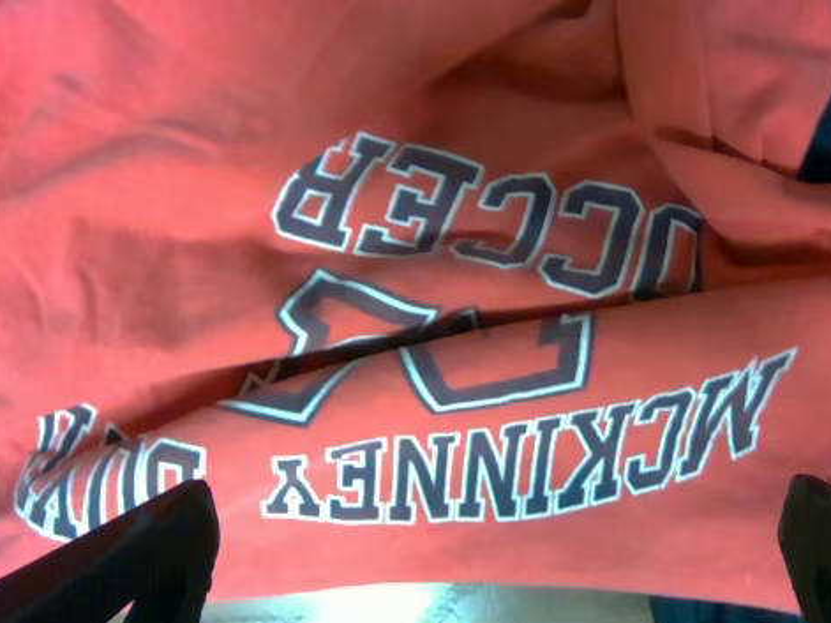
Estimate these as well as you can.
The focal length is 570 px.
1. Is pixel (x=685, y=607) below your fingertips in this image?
Yes
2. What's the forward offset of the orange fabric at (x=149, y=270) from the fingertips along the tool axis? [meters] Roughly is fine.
0.15 m
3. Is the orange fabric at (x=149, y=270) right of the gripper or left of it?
Left
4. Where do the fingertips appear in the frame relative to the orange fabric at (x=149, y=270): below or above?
Below
